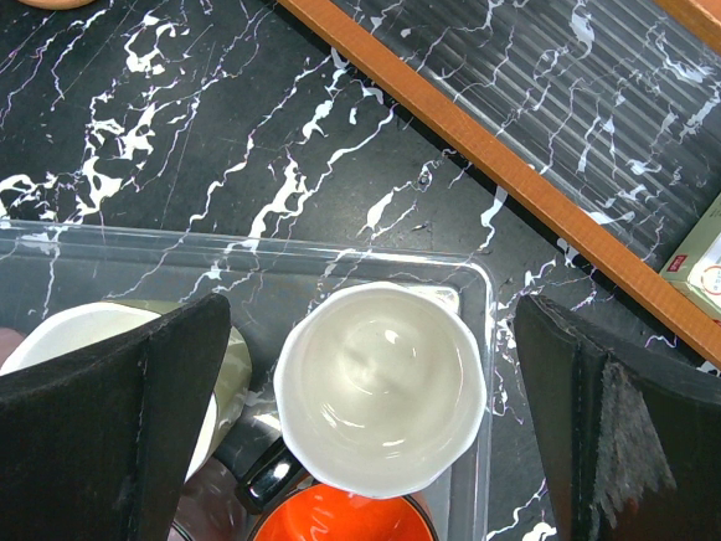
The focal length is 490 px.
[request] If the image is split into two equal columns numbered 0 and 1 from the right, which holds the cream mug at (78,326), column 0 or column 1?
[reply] column 1
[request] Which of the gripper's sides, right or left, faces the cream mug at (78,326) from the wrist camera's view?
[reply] left
